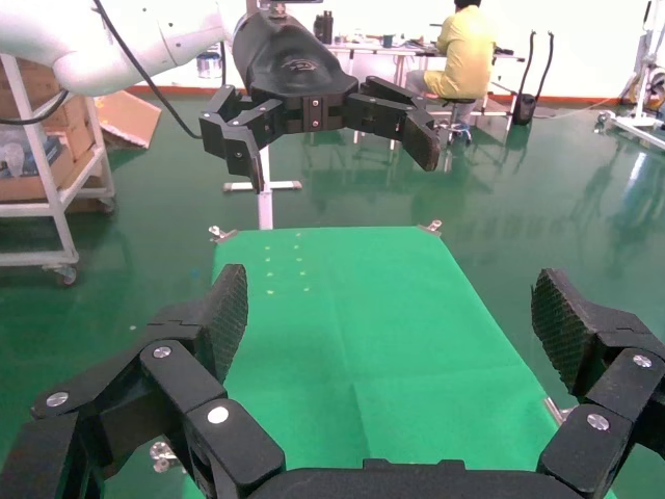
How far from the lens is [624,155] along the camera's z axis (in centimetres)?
366.4

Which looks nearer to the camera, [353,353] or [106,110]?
[353,353]

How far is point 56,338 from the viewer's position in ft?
5.575

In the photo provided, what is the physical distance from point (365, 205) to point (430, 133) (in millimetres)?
2707

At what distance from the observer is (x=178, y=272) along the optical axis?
6.704 feet

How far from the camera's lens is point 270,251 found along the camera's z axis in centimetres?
117.6

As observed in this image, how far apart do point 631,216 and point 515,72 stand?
2.198 metres

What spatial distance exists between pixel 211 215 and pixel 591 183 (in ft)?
8.774

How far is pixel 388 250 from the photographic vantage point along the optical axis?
1.182 metres

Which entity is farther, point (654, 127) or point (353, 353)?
point (654, 127)

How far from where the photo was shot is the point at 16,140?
1694 mm

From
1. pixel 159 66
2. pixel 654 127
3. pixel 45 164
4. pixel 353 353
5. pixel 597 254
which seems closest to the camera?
pixel 159 66

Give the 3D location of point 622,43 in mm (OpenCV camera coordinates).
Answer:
(2999, -2133, 4461)

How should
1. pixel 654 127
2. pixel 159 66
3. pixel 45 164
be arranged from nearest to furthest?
1. pixel 159 66
2. pixel 45 164
3. pixel 654 127

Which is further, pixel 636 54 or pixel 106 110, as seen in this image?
pixel 636 54

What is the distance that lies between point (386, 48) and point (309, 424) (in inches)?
143.63

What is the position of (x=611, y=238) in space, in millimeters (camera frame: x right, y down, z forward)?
(1664, -65, 2579)

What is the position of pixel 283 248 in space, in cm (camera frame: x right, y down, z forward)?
(-12.5, -0.1, 118.4)

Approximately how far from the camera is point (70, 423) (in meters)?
0.083

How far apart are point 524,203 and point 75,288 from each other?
2616mm

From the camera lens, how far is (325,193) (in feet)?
10.292

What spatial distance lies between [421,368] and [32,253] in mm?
1780

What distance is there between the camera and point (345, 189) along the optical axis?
10.483ft
